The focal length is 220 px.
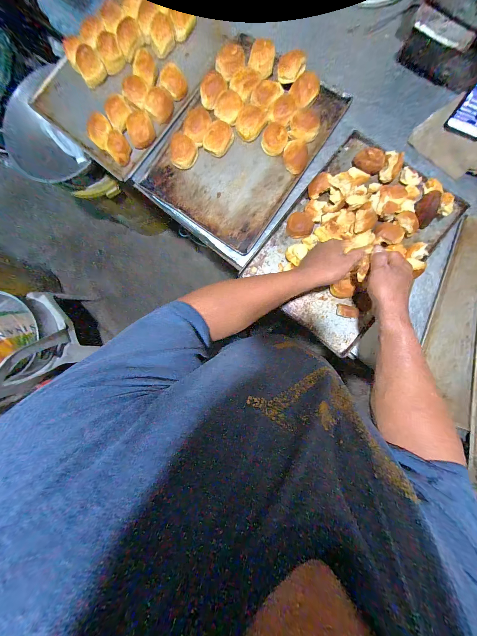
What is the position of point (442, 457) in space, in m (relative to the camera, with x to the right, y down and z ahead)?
(0.268, 0.183, 0.294)

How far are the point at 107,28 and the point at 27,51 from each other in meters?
0.918

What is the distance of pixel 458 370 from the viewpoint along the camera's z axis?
500mm

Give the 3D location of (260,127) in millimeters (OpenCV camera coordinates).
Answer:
(52, -455, 532)

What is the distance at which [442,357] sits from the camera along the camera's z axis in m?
0.504

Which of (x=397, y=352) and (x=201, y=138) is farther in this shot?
(x=201, y=138)

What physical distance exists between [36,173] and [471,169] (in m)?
1.398

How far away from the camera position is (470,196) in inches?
20.32

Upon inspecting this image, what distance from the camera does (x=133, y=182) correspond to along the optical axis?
1.890 feet

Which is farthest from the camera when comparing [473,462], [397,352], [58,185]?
[58,185]

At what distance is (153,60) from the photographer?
0.550 m

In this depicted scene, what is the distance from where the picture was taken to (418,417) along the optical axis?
31.8 cm

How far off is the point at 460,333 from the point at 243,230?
55.1 centimetres

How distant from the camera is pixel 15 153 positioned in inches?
33.10

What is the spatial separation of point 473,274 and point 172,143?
2.511ft

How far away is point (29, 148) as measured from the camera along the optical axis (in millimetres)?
850

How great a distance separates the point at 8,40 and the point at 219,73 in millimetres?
1172

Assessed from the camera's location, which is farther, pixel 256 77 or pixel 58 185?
pixel 58 185

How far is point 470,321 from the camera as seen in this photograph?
0.500 m

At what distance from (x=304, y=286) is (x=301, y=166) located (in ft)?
1.122

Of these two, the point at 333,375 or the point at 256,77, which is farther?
the point at 256,77

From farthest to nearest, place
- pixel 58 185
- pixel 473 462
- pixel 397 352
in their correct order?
pixel 58 185, pixel 473 462, pixel 397 352

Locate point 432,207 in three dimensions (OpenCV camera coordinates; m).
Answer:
(0.409, -0.232, 0.470)
